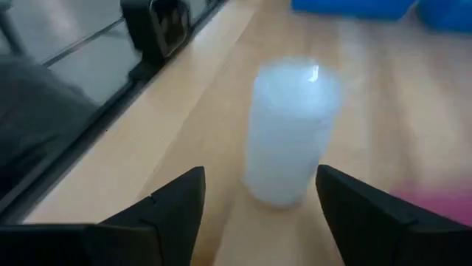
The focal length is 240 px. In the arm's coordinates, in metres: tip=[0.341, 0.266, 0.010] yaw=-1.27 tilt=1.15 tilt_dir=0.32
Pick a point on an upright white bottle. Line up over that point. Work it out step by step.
Upright white bottle: at (290, 133)
Where the gripper would land: (260, 175)
Offset right in the picture ≈ 0.009 m
Offset up in the picture ≈ -0.009 m, after correcting for the viewing angle (in raw pixels, the point is above the landing spot)
Picture right, in the arm's axes = (cos(yaw), sin(yaw)) = (cos(-1.27), sin(-1.27)) = (0.296, -0.955)
Picture up, in the arm's axes = (-sin(yaw), cos(yaw)) = (0.955, 0.296)
Move = offset right × picture right + offset up × picture up = 0.009 × (0.296, -0.955) + (-0.009) × (0.955, 0.296) = (-0.006, -0.011) m
Target = tip + move = (0.341, 0.266) + (-0.006, -0.011) = (0.335, 0.255) m
Distance to move = √((-0.006)² + (-0.011)²) = 0.013 m
Lined up before moving (within 0.02 m)? 0.013 < 0.02, so yes
